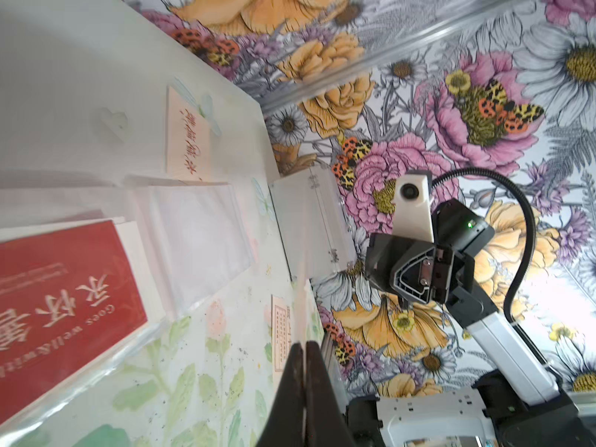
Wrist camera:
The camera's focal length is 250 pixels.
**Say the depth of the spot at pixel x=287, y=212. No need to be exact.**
About 25 inches from the camera.

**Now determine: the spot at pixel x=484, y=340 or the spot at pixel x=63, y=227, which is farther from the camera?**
The spot at pixel x=484, y=340 is the farther one.

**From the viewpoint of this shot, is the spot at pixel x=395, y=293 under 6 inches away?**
No.

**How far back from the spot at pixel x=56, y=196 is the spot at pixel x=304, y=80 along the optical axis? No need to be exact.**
21 inches.

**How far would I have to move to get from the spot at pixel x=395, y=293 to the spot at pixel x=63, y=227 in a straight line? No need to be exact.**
approx 12 inches

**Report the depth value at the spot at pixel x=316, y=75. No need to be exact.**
28 inches or so.

